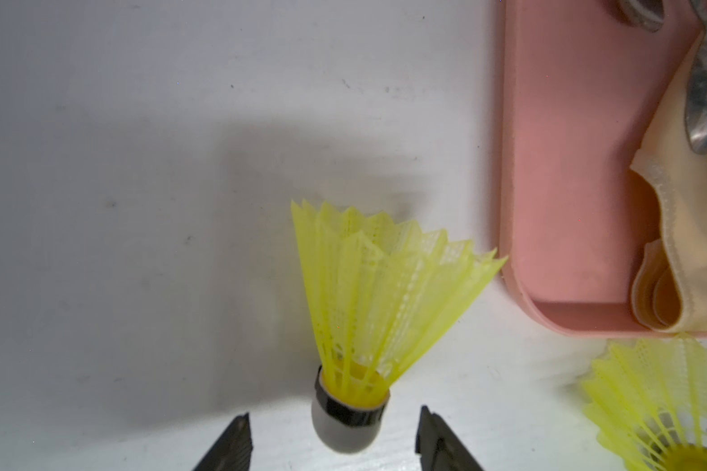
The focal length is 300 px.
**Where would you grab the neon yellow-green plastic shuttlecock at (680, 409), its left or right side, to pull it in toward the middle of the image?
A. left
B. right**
A. left

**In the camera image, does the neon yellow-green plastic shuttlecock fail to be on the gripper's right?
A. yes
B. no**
B. no

